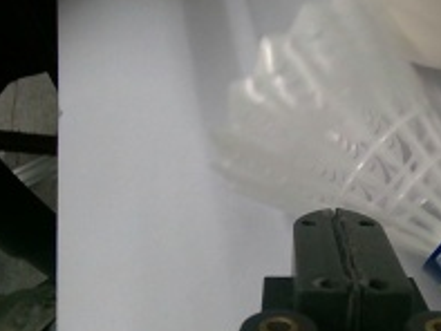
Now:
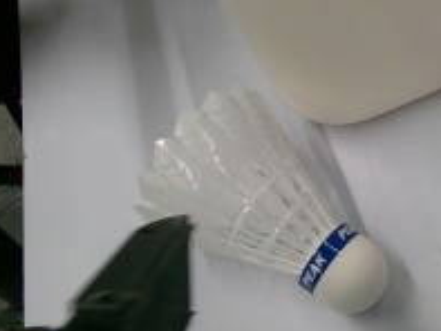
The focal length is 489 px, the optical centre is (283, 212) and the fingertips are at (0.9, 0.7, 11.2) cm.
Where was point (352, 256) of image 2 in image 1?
out of view
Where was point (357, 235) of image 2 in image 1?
out of view
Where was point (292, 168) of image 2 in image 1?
[419, 113]
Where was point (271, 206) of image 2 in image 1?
[392, 163]
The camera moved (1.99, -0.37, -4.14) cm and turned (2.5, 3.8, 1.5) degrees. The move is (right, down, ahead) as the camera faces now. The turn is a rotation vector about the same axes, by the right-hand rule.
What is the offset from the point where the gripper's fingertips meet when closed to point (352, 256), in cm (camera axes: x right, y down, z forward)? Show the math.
In image 1: out of view, so can't triangulate
Depth by eye ≈ 15.4 cm
Right of the camera = (x - centre x) × depth / focal length = (352 - 283) × 15.4 / 489 = 2.2 cm
Down from the camera = (y - centre y) × depth / focal length = (256 - 212) × 15.4 / 489 = 1.4 cm
From the fingertips = (right, down, depth) - fingertips = (2.2, 1.4, 15.4) - (0.9, 0.7, 11.2) = (1.3, 0.7, 4.2) cm
Between the fingers? no
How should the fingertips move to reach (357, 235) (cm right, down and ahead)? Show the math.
In image 1: out of view, so can't triangulate
Depth by eye ≈ 15.9 cm
Right of the camera = (x - centre x) × depth / focal length = (357 - 283) × 15.9 / 489 = 2.4 cm
Down from the camera = (y - centre y) × depth / focal length = (235 - 212) × 15.9 / 489 = 0.7 cm
From the fingertips = (right, down, depth) - fingertips = (2.4, 0.7, 15.9) - (0.9, 0.7, 11.2) = (1.5, 0.0, 4.7) cm
Between the fingers? no
